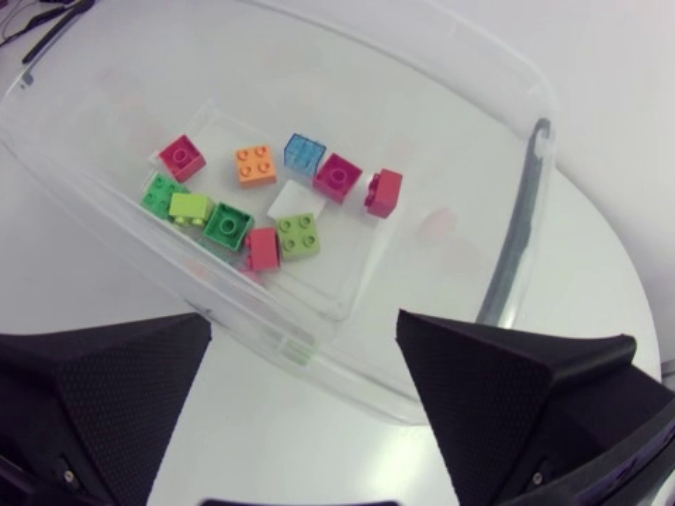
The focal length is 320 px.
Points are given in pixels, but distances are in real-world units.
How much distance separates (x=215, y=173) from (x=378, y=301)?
199mm

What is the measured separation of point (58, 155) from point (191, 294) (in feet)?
0.824

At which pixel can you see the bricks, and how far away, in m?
[255, 166], 0.281 m

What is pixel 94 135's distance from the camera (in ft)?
0.904

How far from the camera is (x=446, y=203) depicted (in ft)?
1.145

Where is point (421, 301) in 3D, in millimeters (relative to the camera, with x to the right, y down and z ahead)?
(79, 46, 293)

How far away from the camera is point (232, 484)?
194 mm

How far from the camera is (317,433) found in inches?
8.94

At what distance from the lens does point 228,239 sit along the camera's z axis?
24.7 cm

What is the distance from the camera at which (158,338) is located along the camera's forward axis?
2.54 inches

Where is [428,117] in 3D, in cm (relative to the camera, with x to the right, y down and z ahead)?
(13.0, -18.6, 40.6)

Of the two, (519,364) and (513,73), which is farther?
(513,73)

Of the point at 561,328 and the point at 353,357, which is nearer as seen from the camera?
the point at 353,357

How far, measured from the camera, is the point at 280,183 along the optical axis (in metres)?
0.303

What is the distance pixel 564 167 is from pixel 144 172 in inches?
25.25

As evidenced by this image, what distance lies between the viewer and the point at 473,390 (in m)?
0.067

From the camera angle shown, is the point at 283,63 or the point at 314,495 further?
the point at 283,63

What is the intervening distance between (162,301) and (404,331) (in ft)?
0.699
